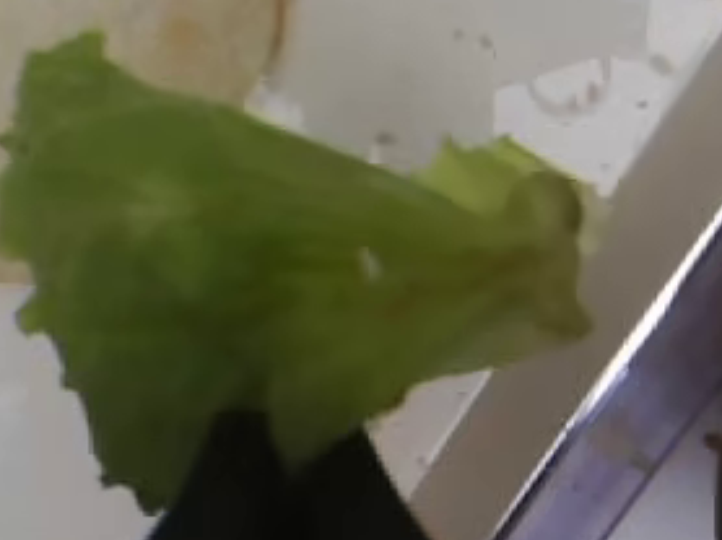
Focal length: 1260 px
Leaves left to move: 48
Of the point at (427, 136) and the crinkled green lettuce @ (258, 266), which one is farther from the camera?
point at (427, 136)
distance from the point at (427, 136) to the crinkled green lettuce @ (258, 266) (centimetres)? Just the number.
10.7
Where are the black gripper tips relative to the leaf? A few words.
Under its lower edge
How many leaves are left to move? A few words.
48 leaves
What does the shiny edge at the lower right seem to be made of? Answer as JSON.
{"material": "metal"}
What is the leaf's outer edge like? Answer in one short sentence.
The leaf's outer edge is ragged and frilly.
